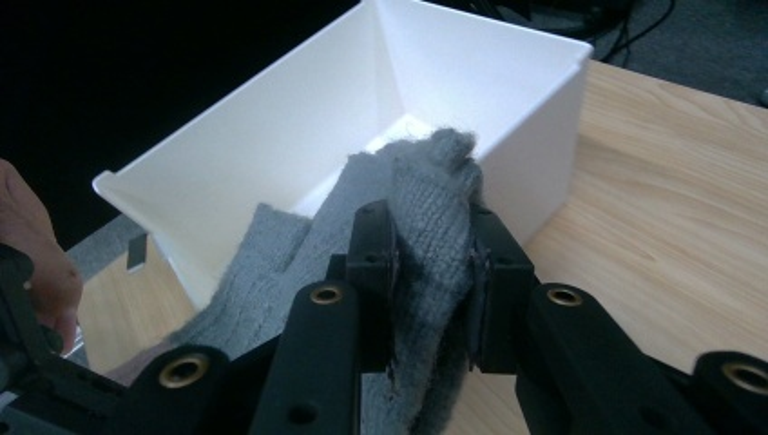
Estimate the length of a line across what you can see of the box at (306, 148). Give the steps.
Actual size ≈ 33.7 cm
Edges: (97, 191), (582, 93)
Size in the image = sqrt((582 - 97)^2 + (191 - 93)^2) = 495 px
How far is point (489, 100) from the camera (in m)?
0.34
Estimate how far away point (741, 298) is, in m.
0.26
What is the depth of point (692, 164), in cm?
33.1
